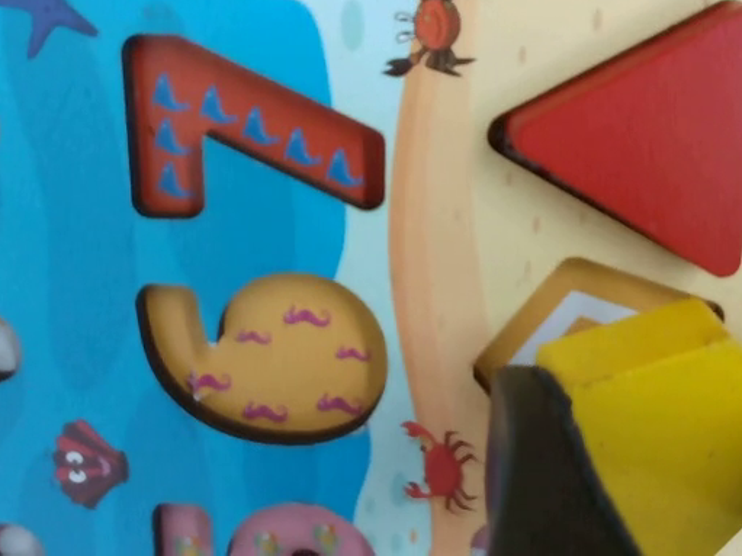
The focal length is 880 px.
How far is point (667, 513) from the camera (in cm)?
11.4
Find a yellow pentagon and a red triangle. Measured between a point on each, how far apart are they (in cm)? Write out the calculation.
Yellow pentagon: at (674, 414), depth ≈ 10.9 cm
Red triangle: at (654, 137), depth ≈ 11.7 cm
Gap across the image ≈ 3.5 cm
Depth gap = 11.7 − 10.9 = 0.8 cm
Total distance = √(gap across the image² + depth gap²) = √(3.5² + 0.8²) = 3.6 cm
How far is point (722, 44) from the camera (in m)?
0.113
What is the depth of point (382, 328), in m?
0.134
